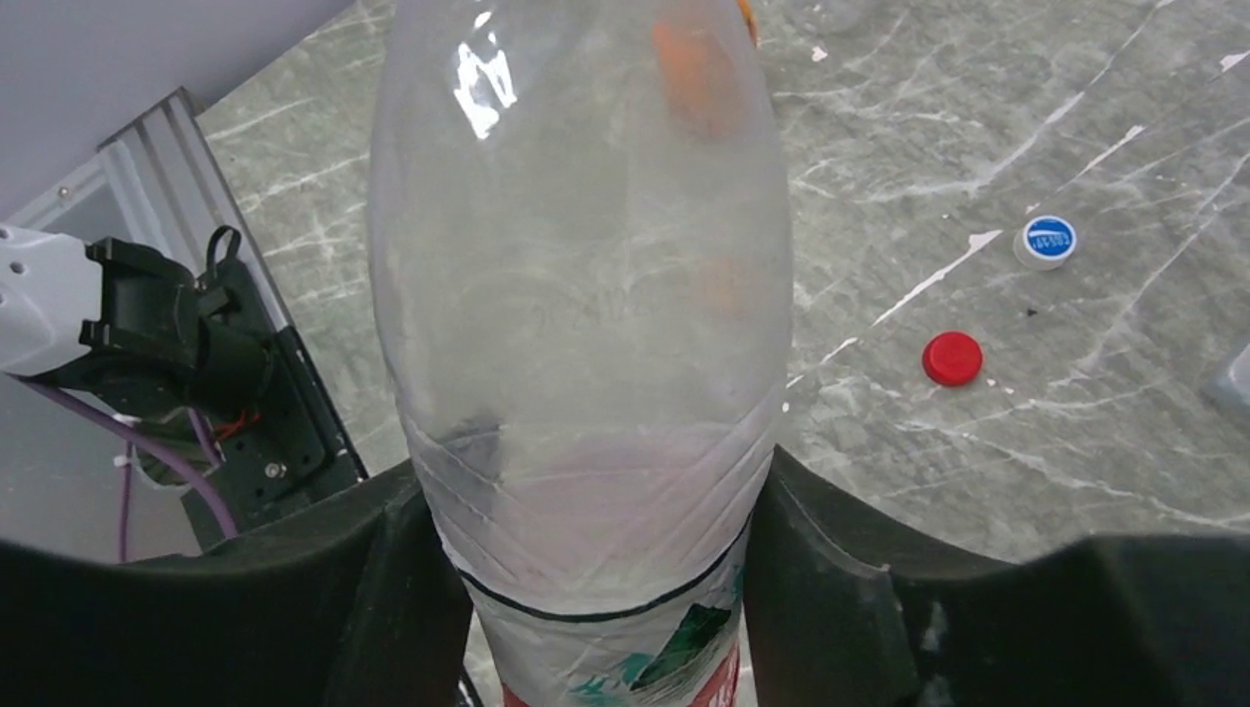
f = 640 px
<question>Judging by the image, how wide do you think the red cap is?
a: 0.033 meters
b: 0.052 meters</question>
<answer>a: 0.033 meters</answer>
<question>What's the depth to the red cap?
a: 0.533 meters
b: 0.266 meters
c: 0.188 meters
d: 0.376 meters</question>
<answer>d: 0.376 meters</answer>
